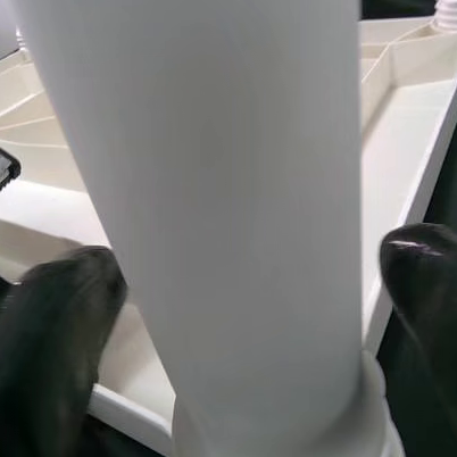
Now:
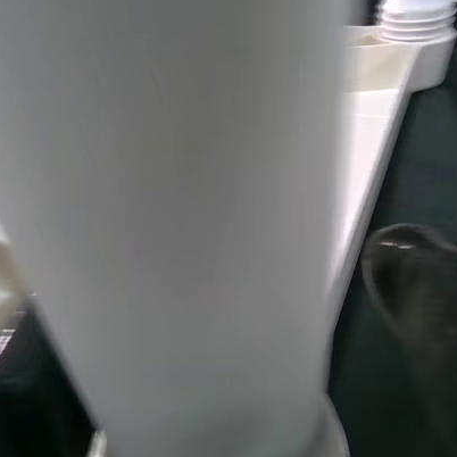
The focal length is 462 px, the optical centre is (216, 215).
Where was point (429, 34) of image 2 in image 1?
out of view
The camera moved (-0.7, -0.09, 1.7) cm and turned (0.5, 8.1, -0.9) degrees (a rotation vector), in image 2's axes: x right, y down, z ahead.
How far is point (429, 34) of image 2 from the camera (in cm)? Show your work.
In image 1: out of view, so can't triangulate
Depth by eye ≈ 32.9 cm
